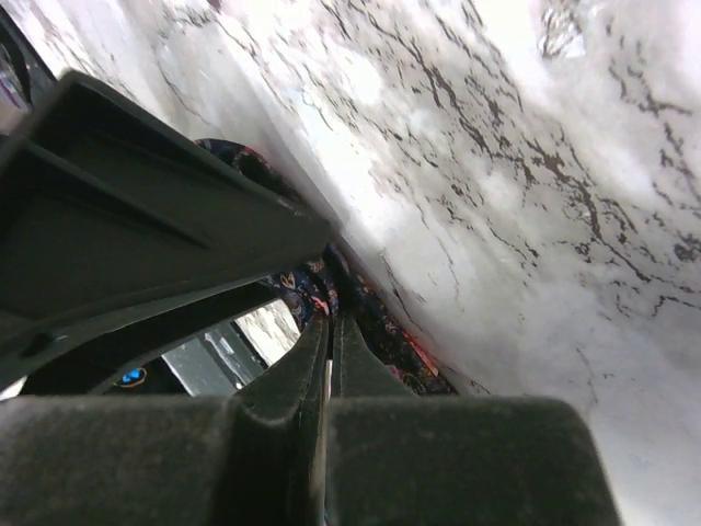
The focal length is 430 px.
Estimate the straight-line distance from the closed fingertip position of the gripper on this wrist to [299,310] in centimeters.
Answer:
1.3

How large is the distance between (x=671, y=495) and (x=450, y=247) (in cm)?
7.9

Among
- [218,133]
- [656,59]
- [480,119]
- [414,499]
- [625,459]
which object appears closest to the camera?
[414,499]

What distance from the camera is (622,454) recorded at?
0.106 meters

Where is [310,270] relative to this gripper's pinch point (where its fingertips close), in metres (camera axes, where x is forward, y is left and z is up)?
(-0.010, 0.008, 0.018)

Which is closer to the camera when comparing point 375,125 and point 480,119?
point 480,119

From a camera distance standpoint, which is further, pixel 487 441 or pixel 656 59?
pixel 656 59

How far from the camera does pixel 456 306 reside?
12.2 centimetres

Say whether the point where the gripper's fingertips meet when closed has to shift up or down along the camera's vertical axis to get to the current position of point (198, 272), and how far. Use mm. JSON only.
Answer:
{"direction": "up", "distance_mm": 18}

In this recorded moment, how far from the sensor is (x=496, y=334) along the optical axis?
0.381 feet

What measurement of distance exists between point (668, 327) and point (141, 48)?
0.206 metres

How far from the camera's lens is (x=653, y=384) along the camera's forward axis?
0.293ft

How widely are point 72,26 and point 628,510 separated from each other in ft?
1.034

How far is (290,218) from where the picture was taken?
0.446 feet

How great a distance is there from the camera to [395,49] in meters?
0.091

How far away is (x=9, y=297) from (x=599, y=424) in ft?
0.478

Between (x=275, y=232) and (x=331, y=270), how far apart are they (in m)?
0.022

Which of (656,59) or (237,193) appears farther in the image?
(237,193)

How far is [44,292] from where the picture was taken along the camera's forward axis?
102mm

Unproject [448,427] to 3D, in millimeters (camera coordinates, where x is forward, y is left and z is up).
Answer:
(33, -7, -12)

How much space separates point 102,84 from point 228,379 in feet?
1.229

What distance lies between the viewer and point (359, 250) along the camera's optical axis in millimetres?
143

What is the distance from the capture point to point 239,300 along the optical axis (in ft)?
0.551

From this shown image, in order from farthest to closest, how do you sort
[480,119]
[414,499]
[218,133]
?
[218,133]
[480,119]
[414,499]

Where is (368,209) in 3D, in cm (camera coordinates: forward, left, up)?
(12.7, -0.4, 1.6)

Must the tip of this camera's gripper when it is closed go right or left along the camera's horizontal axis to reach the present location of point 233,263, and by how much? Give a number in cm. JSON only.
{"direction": "left", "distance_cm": 2.8}

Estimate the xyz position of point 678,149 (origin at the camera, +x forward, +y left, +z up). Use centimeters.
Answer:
(6.5, -4.9, 1.8)
